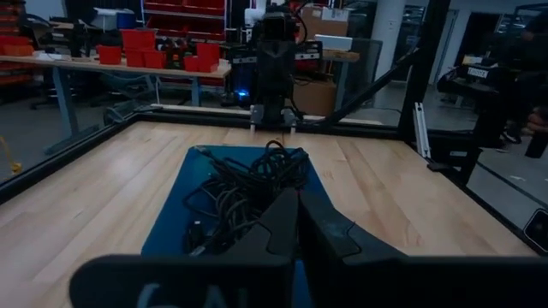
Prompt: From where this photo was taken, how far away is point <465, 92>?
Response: The depth is 81.6 centimeters.

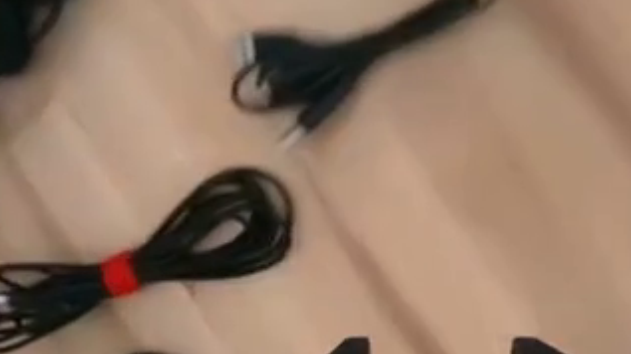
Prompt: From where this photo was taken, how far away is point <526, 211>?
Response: The depth is 29.0 centimeters.

